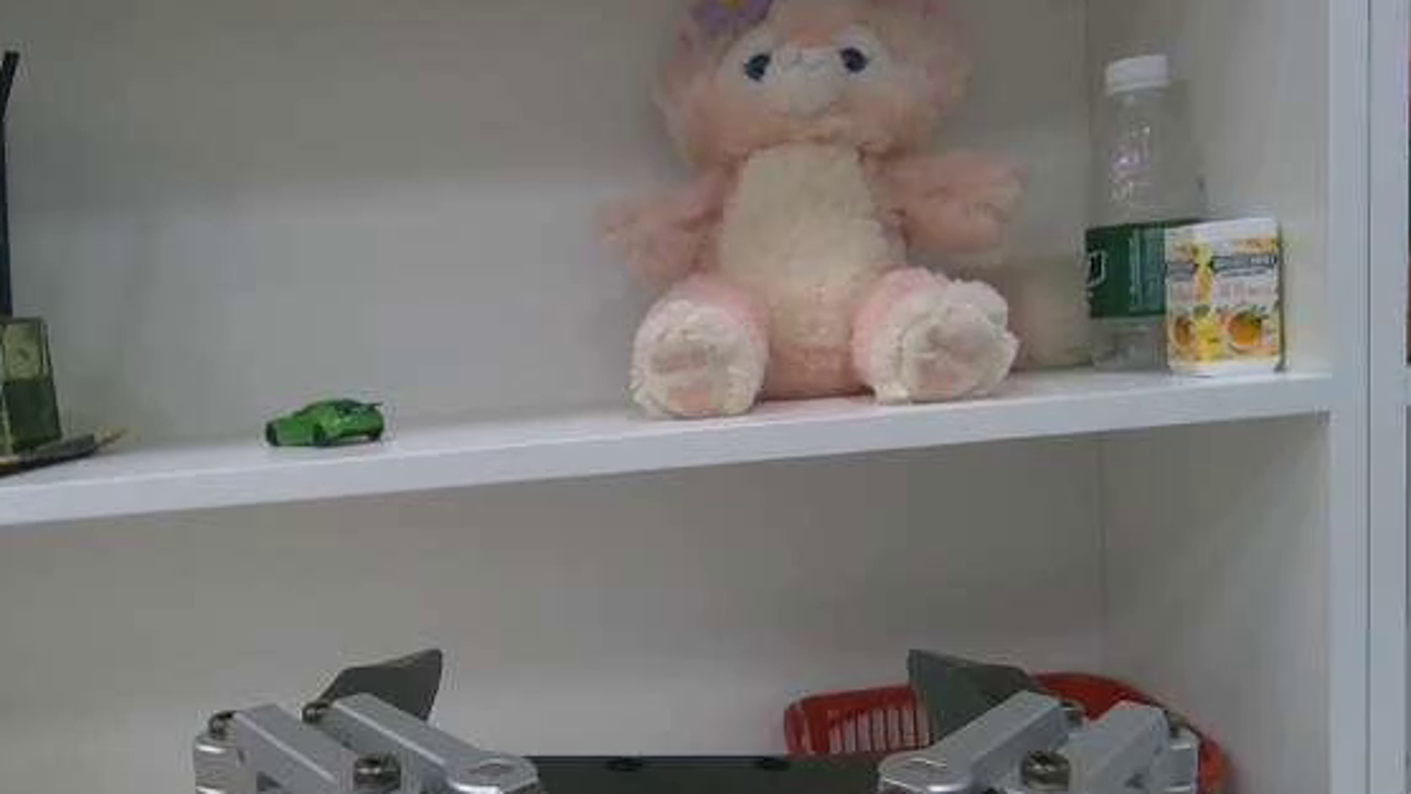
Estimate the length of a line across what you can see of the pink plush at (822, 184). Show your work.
True size ≈ 20.7 cm
Opposite edges: (654, 196), (1011, 172)
Apparent size = √((1011 - 654)² + (196 - 172)²) = 358 px
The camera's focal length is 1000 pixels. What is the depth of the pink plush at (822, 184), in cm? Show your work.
Distance from the camera = focal length · true size / apparent size = 1000 · 20.7 / 358 = 57.8 cm
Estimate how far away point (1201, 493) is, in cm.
60.0
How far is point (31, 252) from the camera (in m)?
0.706
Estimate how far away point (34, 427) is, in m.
0.605
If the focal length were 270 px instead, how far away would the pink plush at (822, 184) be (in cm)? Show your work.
Distance from the camera = focal length · true size / apparent size = 270 · 20.7 / 358 = 15.6 cm
